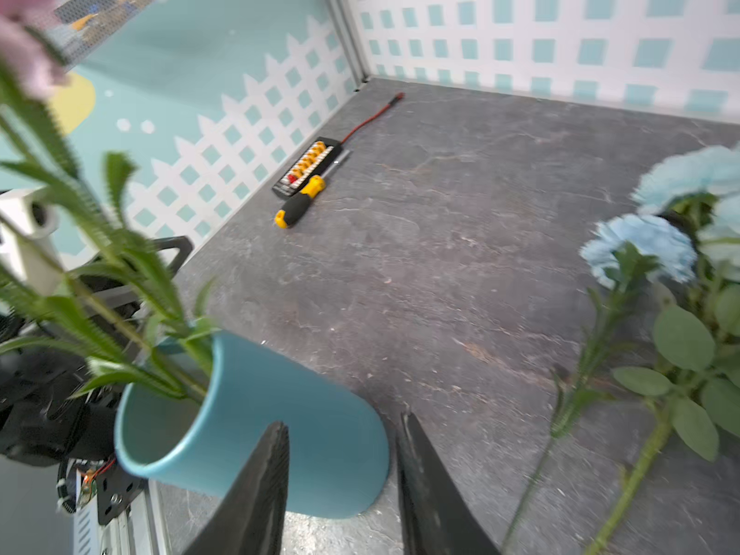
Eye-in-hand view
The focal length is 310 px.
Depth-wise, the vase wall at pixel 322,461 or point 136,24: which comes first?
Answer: the vase wall at pixel 322,461
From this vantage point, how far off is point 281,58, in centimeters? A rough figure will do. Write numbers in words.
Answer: sixty-three centimetres
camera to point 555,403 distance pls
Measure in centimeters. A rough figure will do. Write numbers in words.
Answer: twenty-eight centimetres
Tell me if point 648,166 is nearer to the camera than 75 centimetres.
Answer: yes
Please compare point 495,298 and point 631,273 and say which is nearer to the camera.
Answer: point 631,273
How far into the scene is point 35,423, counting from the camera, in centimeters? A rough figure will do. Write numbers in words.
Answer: thirty-one centimetres
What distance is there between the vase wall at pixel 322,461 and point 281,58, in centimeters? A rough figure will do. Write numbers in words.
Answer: seventy-one centimetres
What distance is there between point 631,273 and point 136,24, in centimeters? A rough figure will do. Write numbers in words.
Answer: seventy-three centimetres
